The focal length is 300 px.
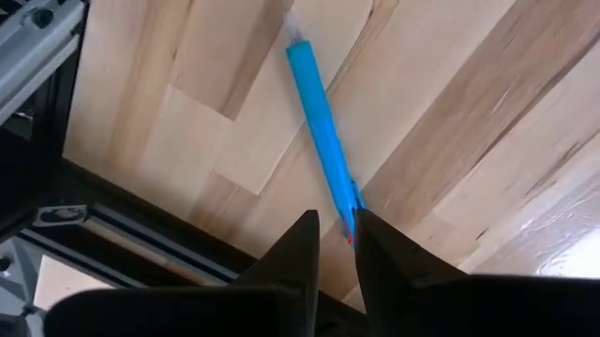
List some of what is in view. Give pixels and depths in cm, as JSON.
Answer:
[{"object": "blue pen", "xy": [319, 131], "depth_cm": 16.4}, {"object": "black frame rail", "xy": [141, 238], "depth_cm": 20.3}]

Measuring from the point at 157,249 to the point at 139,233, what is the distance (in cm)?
1.6

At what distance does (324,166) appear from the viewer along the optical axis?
173mm

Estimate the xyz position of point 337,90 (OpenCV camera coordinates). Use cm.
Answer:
(1.6, -4.3, 16.4)

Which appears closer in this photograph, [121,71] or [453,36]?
[453,36]

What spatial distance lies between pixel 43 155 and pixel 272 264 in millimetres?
210

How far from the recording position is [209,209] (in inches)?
8.22

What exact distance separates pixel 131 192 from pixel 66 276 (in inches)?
4.47

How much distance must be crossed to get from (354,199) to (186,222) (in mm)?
121

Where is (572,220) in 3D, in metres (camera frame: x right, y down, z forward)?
(0.161, 0.031, 0.182)

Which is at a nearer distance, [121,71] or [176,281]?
[121,71]

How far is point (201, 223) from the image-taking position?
0.215 m

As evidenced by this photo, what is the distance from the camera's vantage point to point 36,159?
190 millimetres

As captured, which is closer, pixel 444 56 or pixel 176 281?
pixel 444 56

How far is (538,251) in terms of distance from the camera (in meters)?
0.194

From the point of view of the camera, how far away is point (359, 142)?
175 mm

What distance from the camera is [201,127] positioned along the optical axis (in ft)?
0.599

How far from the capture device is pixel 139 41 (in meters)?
0.164
